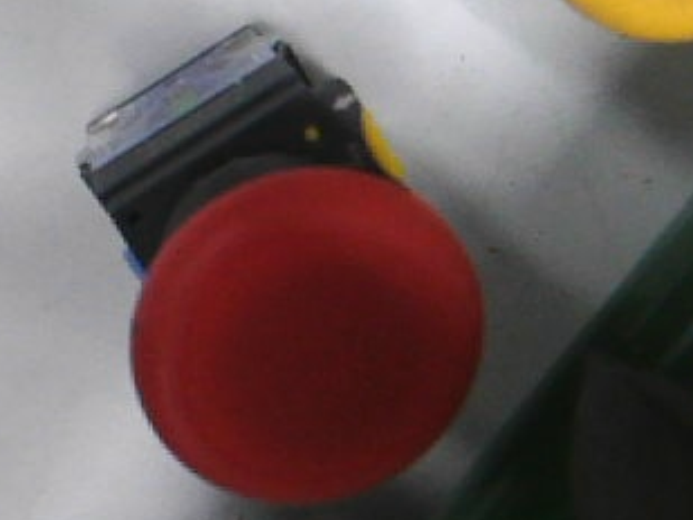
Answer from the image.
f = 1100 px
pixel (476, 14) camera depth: 7.4 inches
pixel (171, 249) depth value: 4.4 inches
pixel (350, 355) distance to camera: 4.6 inches
